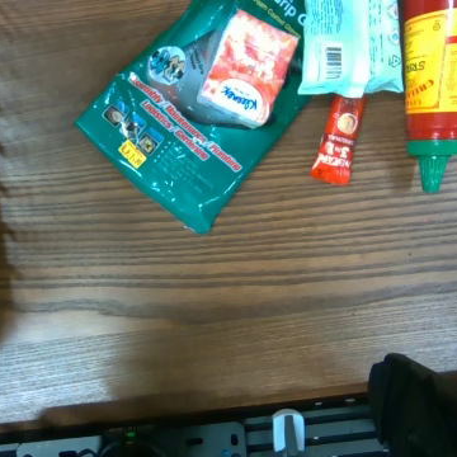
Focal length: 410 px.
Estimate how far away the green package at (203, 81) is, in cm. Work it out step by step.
Physical size ≈ 12.6 cm
Endpoints: (153, 43), (278, 139)
Apparent size = √((278 − 153)² + (139 − 43)²) = 158 px
Depth = focal length × physical size / apparent size = 410 × 12.6 / 158 = 32.7 cm
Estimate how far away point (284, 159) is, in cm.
35.6
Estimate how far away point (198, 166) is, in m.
0.337
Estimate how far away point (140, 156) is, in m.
0.328
